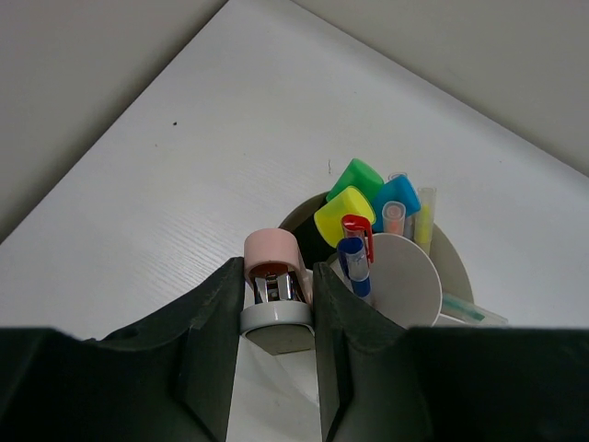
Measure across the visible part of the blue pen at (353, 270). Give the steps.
Physical size: about 1.2 cm
Edges: (344, 273), (368, 268)
Size in the image = sqrt((368 - 344)^2 + (273 - 268)^2) = 25 px
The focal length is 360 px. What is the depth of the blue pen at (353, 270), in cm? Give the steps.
Depth = focal length * physical size / size in the image = 360 * 1.2 / 25 = 17.3 cm
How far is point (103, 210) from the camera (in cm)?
29.2
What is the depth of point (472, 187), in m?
0.401
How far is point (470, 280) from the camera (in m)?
0.356
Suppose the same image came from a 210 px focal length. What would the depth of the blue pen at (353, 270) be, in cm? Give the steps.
Depth = focal length * physical size / size in the image = 210 * 1.2 / 25 = 10.1 cm
